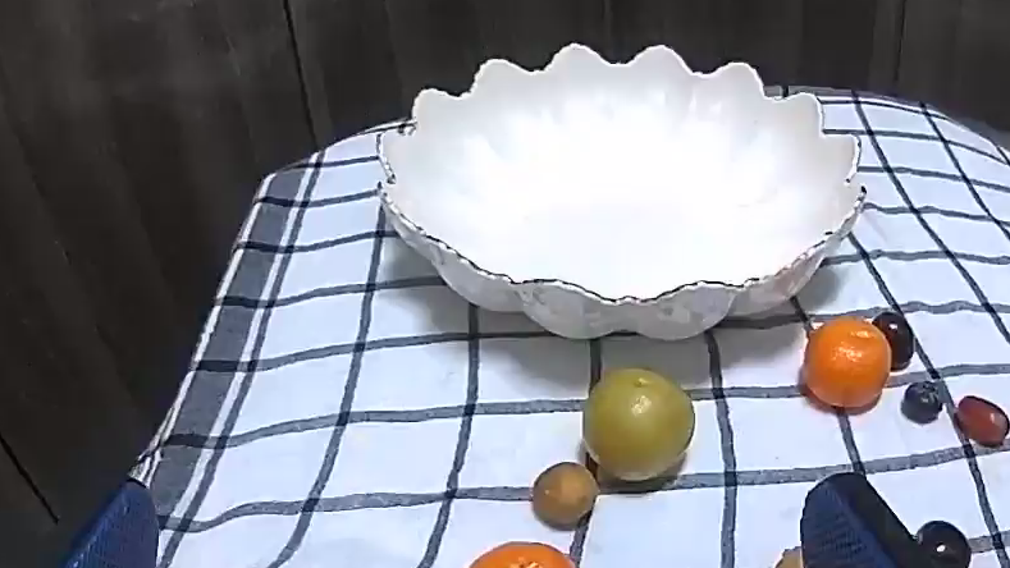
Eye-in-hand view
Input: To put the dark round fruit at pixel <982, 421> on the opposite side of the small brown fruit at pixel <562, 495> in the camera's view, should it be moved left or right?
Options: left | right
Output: left
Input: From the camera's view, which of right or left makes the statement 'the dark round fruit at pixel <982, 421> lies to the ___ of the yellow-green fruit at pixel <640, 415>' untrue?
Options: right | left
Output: left
